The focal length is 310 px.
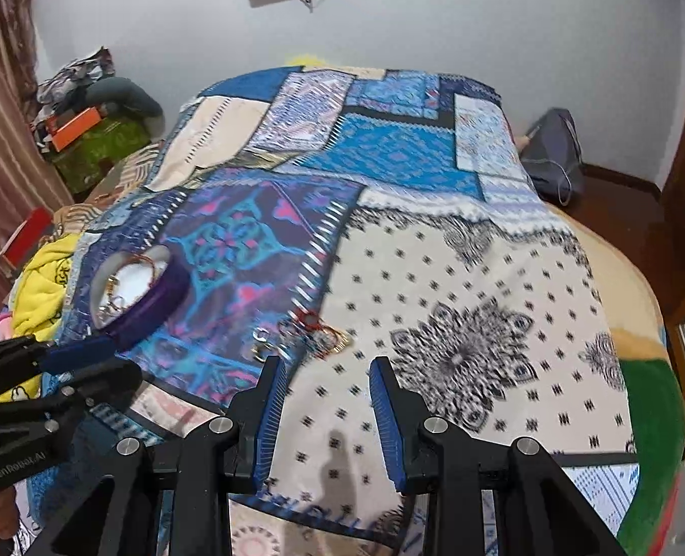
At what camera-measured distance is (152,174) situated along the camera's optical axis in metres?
0.51

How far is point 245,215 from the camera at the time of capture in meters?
0.28

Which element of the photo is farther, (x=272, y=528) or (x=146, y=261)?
(x=146, y=261)

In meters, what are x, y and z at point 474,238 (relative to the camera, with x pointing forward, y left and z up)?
(0.250, -0.113, 0.034)

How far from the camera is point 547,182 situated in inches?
39.81

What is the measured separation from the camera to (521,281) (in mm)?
191

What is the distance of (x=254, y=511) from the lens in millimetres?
135

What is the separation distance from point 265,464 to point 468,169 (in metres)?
0.48

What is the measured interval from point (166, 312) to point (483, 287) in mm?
253

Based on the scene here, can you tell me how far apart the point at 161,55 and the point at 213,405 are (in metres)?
1.74

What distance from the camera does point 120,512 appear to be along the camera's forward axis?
1.40 inches

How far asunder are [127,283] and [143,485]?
0.24 metres

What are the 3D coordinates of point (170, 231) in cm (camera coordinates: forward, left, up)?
(29.5, 18.3, 5.2)

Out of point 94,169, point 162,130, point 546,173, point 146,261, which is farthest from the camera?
point 162,130

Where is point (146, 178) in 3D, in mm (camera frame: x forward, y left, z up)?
(522, 395, 209)

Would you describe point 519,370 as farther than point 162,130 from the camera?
No

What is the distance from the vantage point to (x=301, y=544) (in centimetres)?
12.4

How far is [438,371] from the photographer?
182 millimetres

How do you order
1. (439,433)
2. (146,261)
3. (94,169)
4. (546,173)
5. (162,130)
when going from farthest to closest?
(162,130)
(94,169)
(546,173)
(146,261)
(439,433)

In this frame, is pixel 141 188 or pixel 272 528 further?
pixel 141 188

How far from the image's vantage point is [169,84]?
122.7cm

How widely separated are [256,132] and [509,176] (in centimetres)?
47.9

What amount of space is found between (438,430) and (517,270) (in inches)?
6.82
